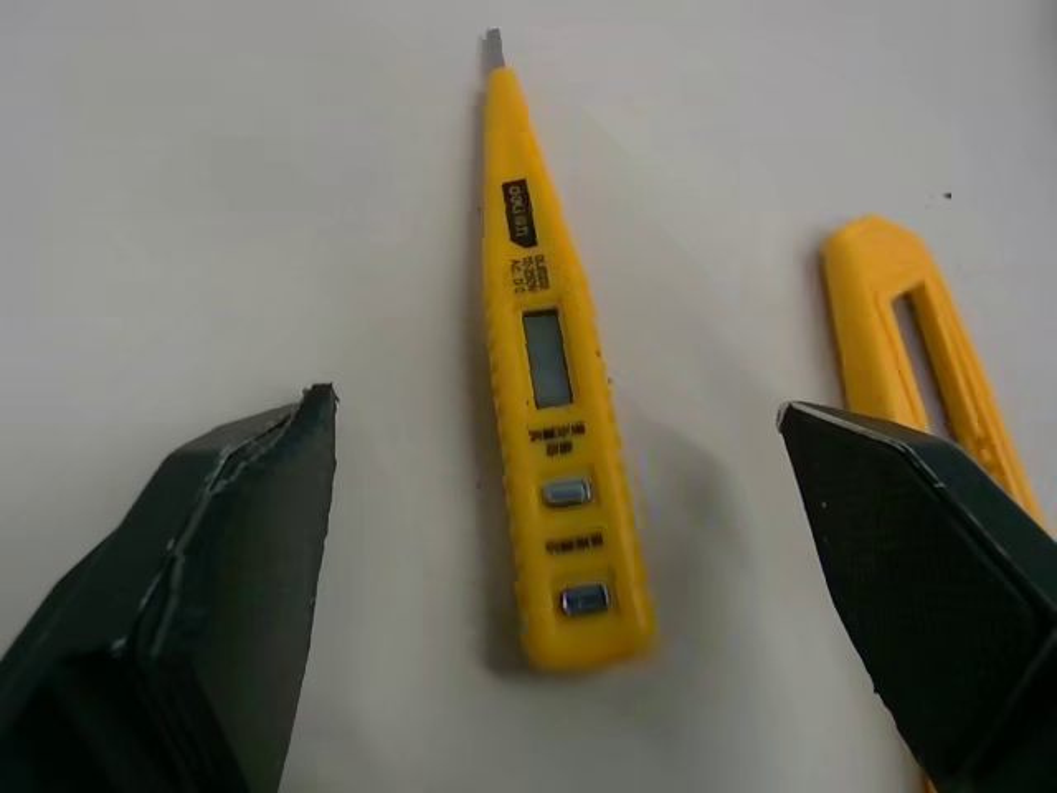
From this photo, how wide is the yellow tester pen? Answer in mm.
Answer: 16
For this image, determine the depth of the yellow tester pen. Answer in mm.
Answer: 99
